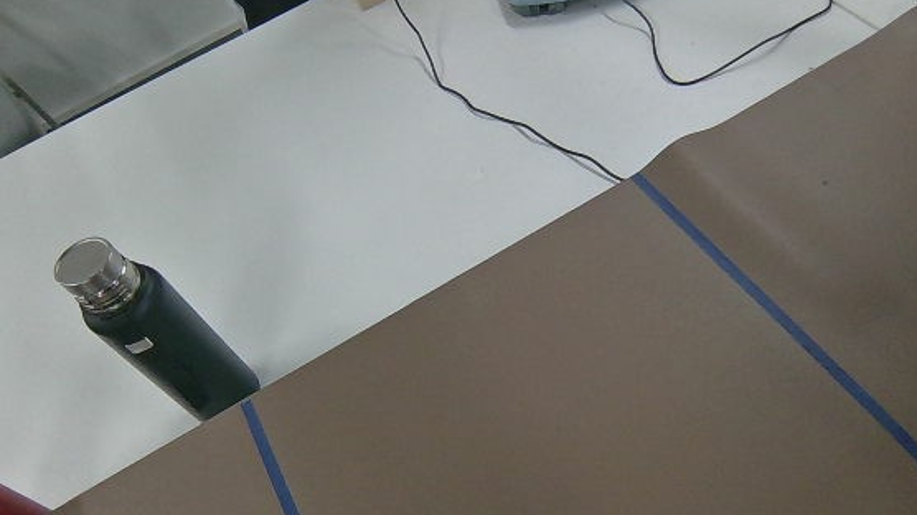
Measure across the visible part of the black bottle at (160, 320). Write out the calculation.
Real size ~ 6.6 cm
Opposite edges: (124, 357), (182, 299)
Size in the image = sqrt((182 - 124)**2 + (357 - 299)**2) = 82 px
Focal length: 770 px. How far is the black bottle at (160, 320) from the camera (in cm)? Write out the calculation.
Depth = focal length * real size / size in the image = 770 * 6.6 / 82 = 62.0 cm
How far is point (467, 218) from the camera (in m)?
0.86
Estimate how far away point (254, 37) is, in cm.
111.2
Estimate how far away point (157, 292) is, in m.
0.62
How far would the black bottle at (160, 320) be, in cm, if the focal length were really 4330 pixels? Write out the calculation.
Depth = focal length * real size / size in the image = 4330 * 6.6 / 82 = 348.5 cm
